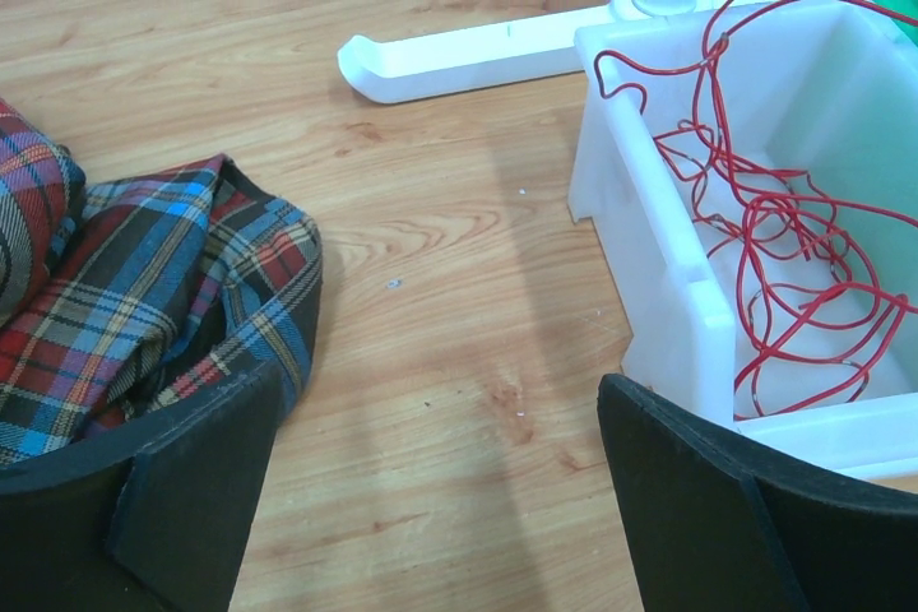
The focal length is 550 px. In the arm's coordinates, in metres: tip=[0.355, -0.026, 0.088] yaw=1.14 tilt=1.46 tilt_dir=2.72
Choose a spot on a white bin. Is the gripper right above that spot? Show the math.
White bin: at (877, 137)
Where the gripper would land: (460, 468)
Gap right in the image ~ 0.168 m
Gap up in the image ~ 0.111 m
Image right, in the arm's axes = (cos(yaw), sin(yaw)) = (cos(1.14), sin(1.14)) = (0.418, 0.909)
Image up, in the arm's axes = (-sin(yaw), cos(yaw)) = (-0.909, 0.418)
Move = gap right * image right + gap up * image up = 0.168 * (0.418, 0.909) + 0.111 * (-0.909, 0.418) = (-0.031, 0.199) m
New position = tip + move = (0.355, -0.026) + (-0.031, 0.199) = (0.324, 0.173) m
Distance to move = sqrt((-0.031)**2 + 0.199**2) = 0.201 m
Lined up (within 0.02 m)? 0.201 >= 0.02, so no
